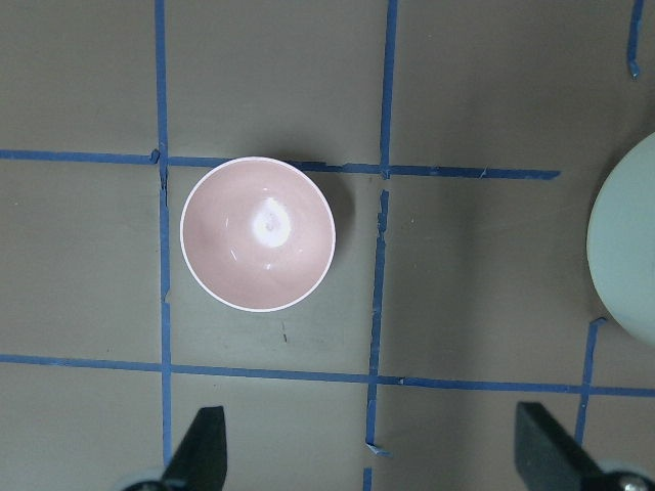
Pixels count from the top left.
Point to a pink bowl, then give the depth in metres. Answer: <258, 232>, 0.517 m
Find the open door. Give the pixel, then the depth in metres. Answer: can't see any open door
